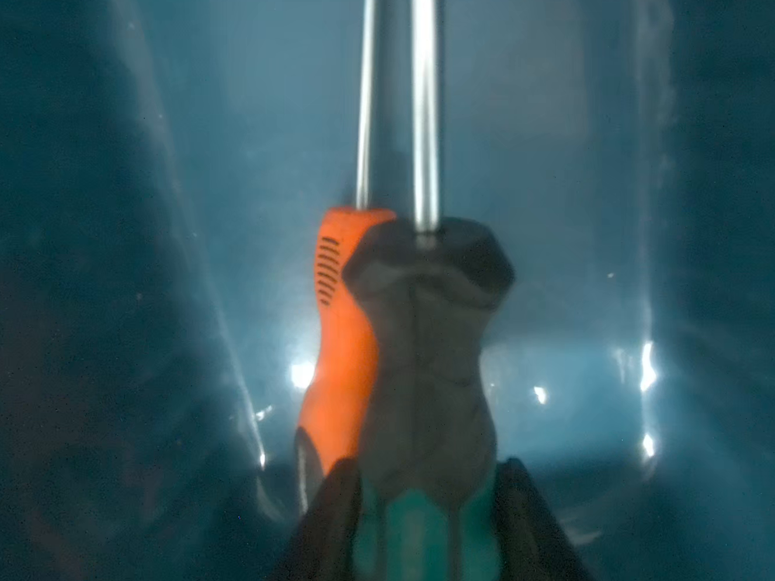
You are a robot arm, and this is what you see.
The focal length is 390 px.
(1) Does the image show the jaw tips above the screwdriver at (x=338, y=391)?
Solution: No.
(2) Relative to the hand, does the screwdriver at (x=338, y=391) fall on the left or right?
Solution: Compared with the jaws, the screwdriver at (x=338, y=391) is off to the left.
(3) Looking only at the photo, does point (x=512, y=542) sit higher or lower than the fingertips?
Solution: In the photo, point (x=512, y=542) appears lower than the fingertips.
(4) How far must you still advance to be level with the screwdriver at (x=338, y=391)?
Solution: In the gripper's forward direction, the gap from the tips to the screwdriver at (x=338, y=391) measures 13mm.
